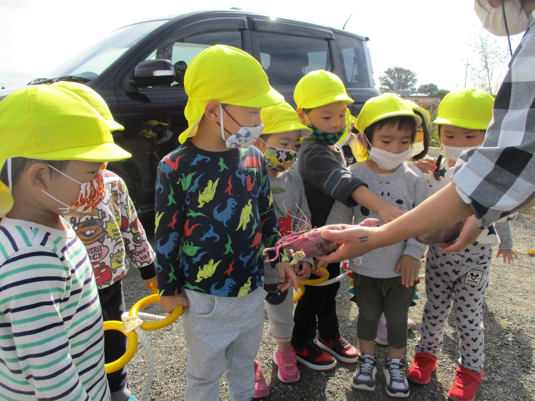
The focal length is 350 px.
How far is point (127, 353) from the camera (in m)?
1.298
